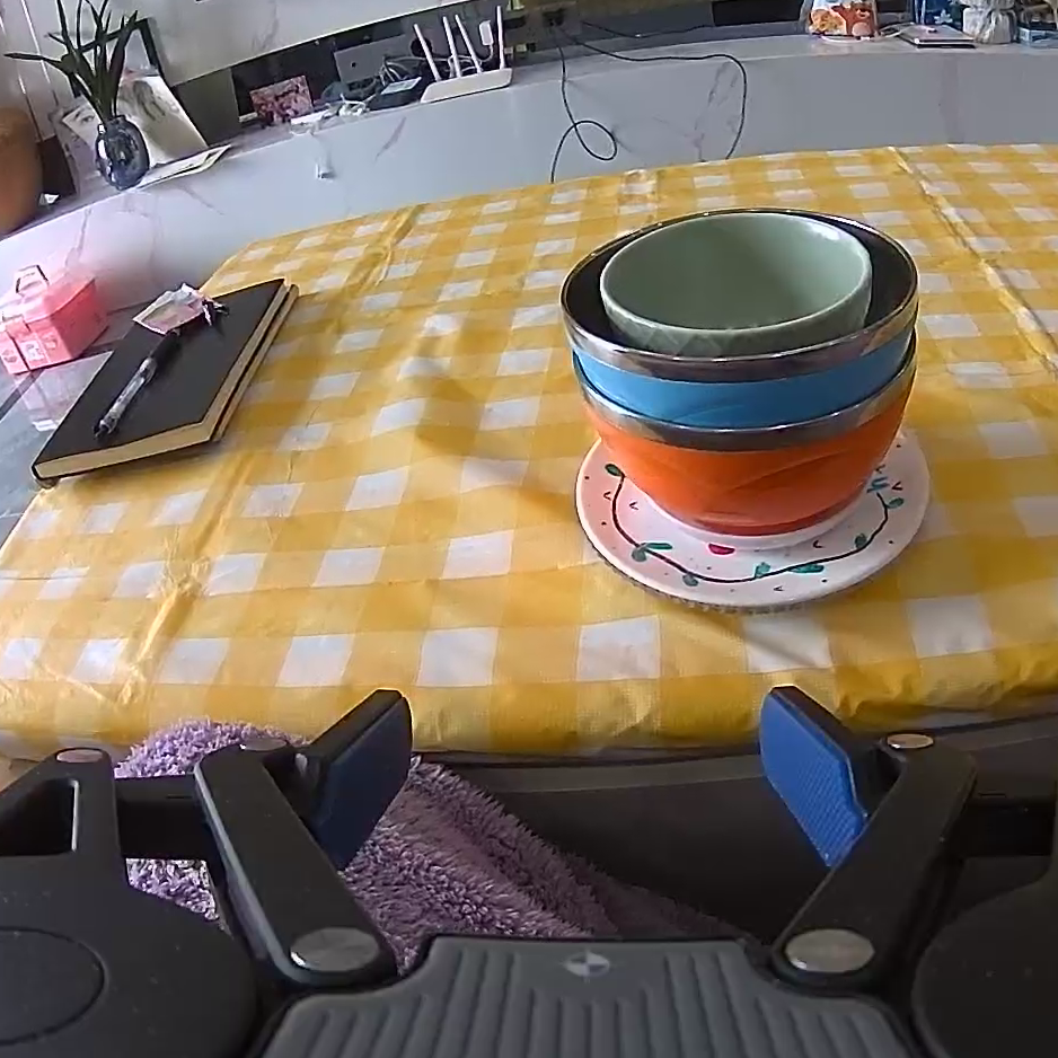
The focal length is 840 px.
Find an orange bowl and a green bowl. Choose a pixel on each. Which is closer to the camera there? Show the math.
Orange bowl: at (734, 487), depth ≈ 28.1 cm
Green bowl: at (734, 283), depth ≈ 32.2 cm
Comparison: 28.1 < 32.2
Closer to the camera: orange bowl
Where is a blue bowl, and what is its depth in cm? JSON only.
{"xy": [765, 390], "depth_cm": 25.3}
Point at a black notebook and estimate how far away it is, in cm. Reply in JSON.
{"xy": [183, 406], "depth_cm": 48.2}
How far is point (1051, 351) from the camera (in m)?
0.41
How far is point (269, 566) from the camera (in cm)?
38.6
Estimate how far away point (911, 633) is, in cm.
29.4
